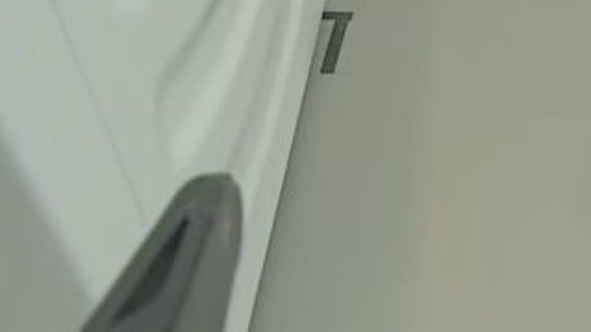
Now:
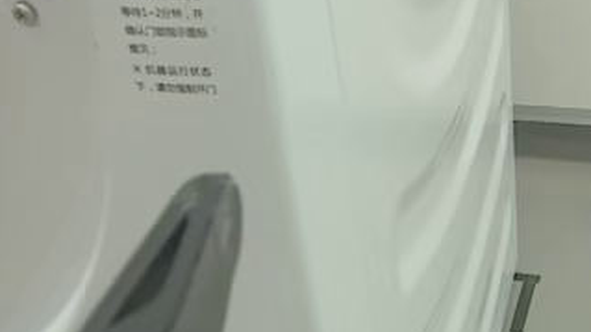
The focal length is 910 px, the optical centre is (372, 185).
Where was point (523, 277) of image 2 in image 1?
[334, 15]
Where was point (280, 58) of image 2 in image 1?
out of view
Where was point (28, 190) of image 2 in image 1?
out of view
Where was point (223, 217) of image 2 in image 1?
on the gripper
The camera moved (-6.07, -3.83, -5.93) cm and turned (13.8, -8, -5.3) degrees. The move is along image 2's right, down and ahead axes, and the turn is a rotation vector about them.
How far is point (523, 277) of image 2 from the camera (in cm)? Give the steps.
In image 1: (334, 15)
Lens distortion: small
Without the rotation = (334, 15) rotated by (-13.8, 8, 5.3) degrees = (467, 239)
Parallax in x = 467 - 523 = -56 px
Pixels from centre = 467 - 372 = 95 px
Depth = (focal length · move right - pixels from centre · move ahead) / parallax = (910 · (-6.07) - 95 · (-5.93)) / (-56) = (-5523.7 - (-563.35)) / (-56) = -4960.35 / (-56) = 88.6 cm
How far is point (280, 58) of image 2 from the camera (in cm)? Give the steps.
In image 1: out of view, so can't triangulate
Depth ≈ 28.7 cm
